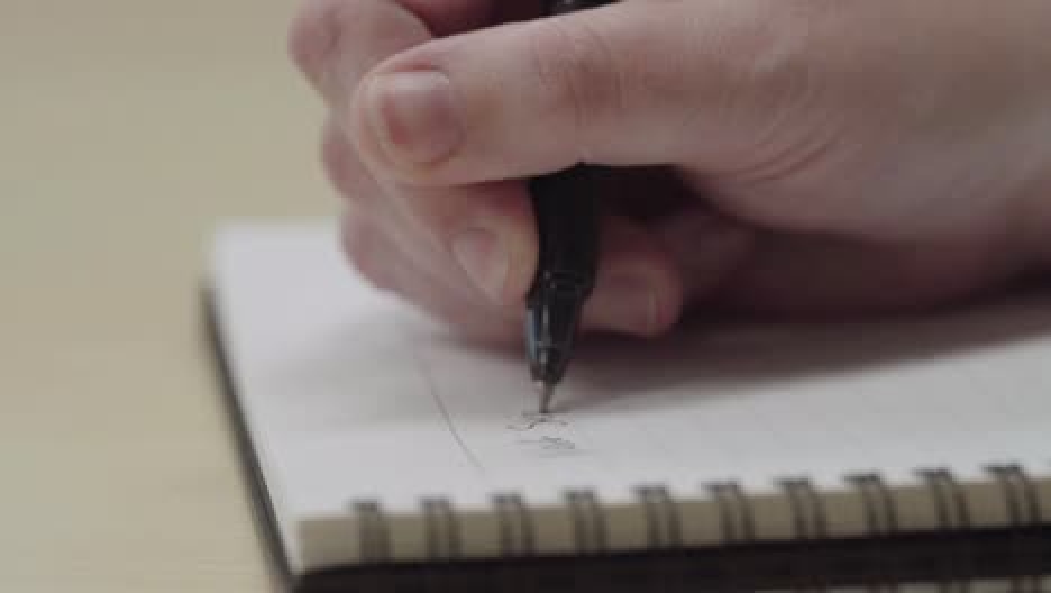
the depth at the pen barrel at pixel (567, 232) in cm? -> 42.1 cm
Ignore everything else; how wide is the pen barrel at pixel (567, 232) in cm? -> 1.0 cm
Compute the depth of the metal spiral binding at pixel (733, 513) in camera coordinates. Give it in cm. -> 34.7 cm
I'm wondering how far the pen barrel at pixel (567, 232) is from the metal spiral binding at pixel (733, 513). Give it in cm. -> 8.6 cm
